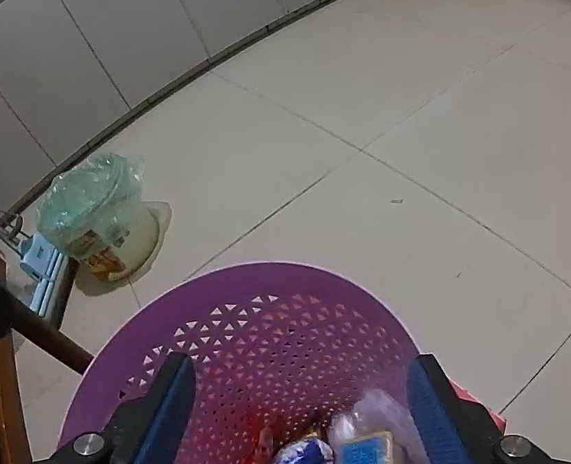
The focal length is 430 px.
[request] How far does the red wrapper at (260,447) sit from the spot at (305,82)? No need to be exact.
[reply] approximately 114 centimetres
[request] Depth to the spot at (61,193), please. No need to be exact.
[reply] approximately 93 centimetres
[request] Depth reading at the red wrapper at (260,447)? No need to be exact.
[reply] approximately 32 centimetres
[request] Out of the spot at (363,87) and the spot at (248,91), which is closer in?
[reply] the spot at (363,87)
